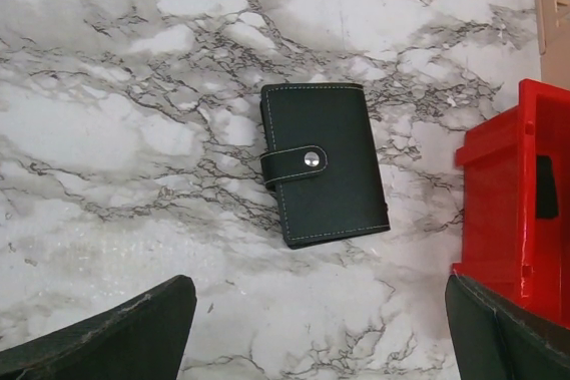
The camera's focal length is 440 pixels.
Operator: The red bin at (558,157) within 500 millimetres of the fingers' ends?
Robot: yes
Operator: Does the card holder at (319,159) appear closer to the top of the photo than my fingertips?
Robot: Yes.
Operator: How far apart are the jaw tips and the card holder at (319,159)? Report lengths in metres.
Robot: Distance is 0.145 metres.
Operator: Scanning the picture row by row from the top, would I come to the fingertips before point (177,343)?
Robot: Yes.
